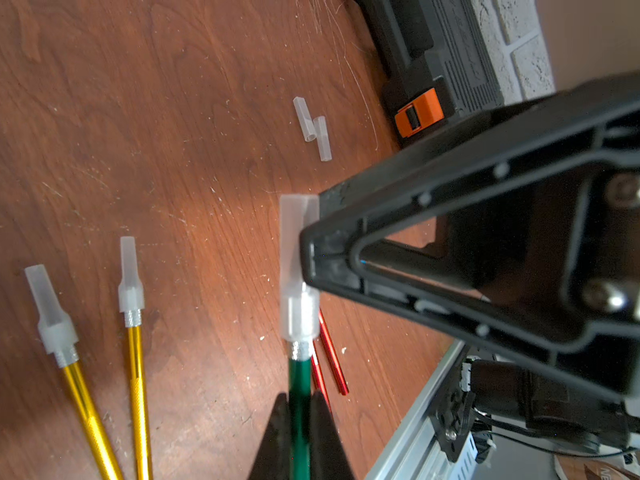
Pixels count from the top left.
Input: What's nearer the camera in this picture, point (x=342, y=236) or the case near (x=443, y=62)? Tell me briefly.
Output: Point (x=342, y=236) is nearer the lens.
Input: Calculate the distance from the case near (x=443, y=62) to point (x=284, y=91). Measure in mm. Tell me briefly.
Output: 205 millimeters or so.
Input: Of point (x=306, y=382) and point (x=203, y=48), which sits deeper in the scene? Tell me briefly.
Output: The farther one is point (x=203, y=48).
